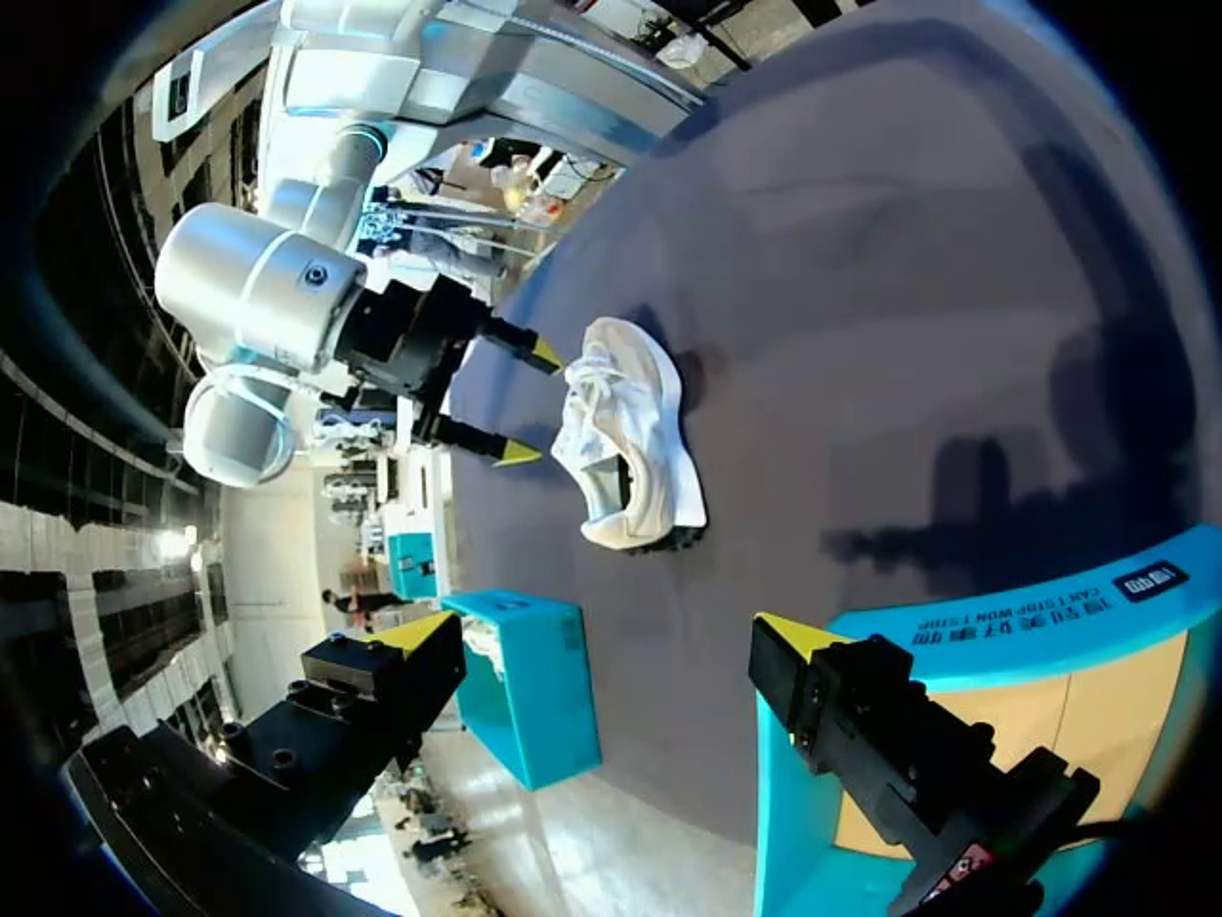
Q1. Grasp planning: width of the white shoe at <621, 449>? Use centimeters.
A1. 13.8

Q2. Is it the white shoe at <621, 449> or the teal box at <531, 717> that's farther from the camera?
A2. teal box

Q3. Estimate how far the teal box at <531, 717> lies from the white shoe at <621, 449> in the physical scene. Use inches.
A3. 16.7

